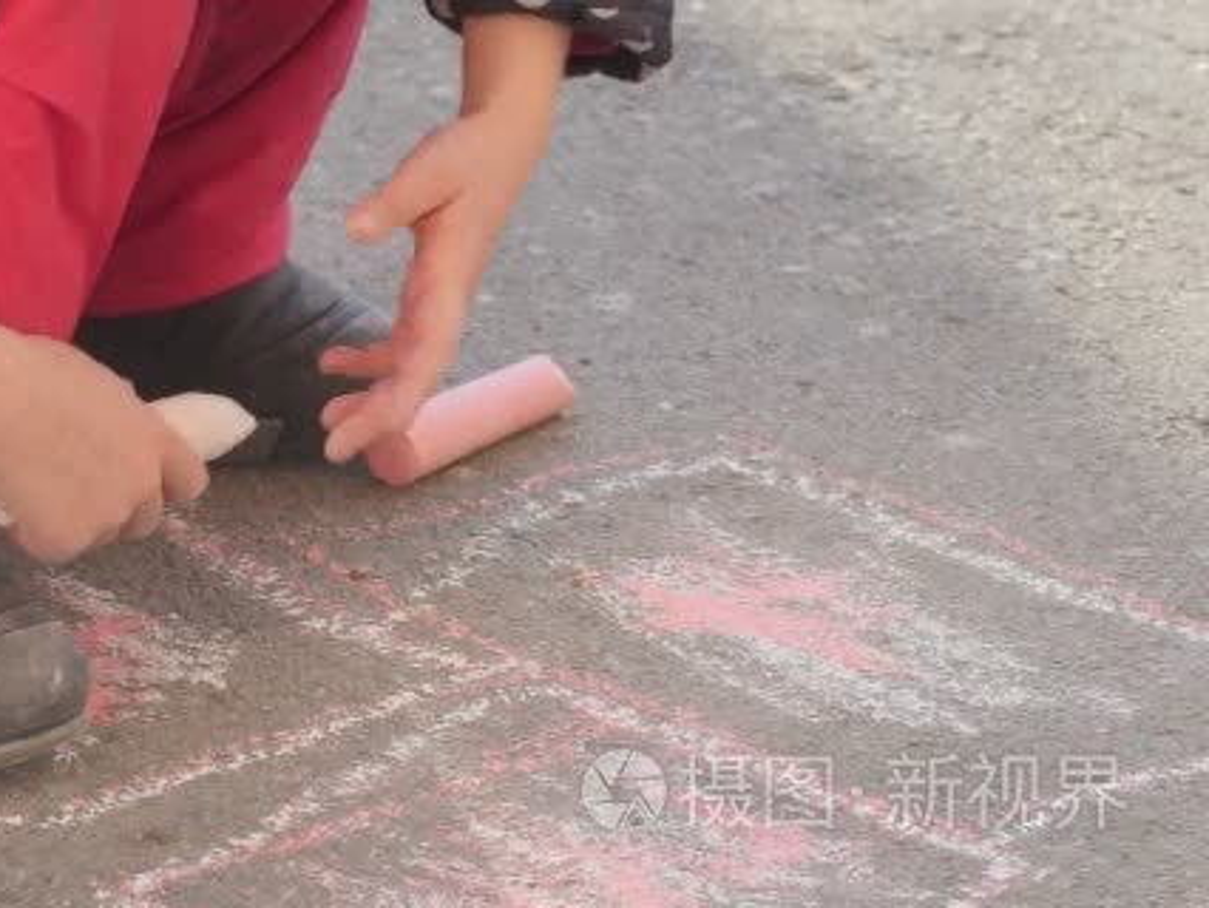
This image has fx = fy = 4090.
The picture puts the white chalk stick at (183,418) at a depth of 1.4 m.
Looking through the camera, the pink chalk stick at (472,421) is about 1.6 m away.
